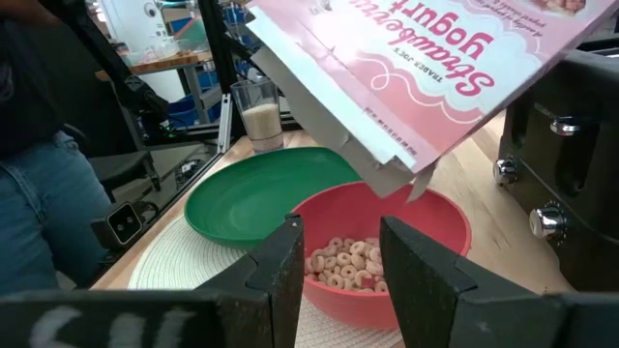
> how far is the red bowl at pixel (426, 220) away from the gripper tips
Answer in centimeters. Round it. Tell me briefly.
I estimate 21 centimetres.
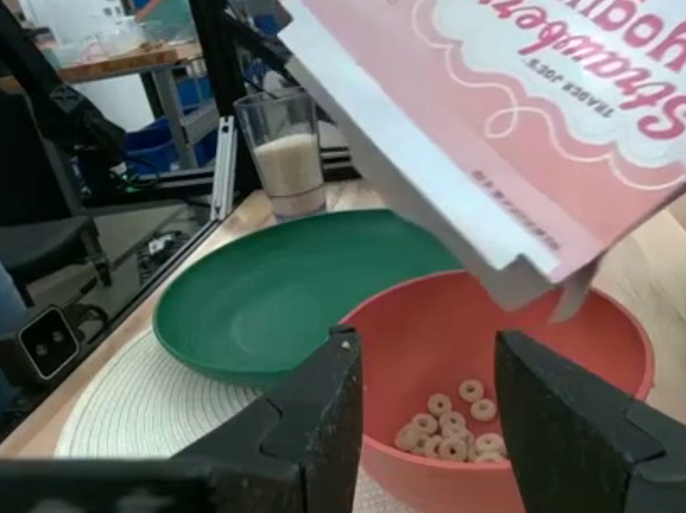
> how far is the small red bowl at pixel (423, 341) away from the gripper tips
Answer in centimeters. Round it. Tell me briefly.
I estimate 21 centimetres.
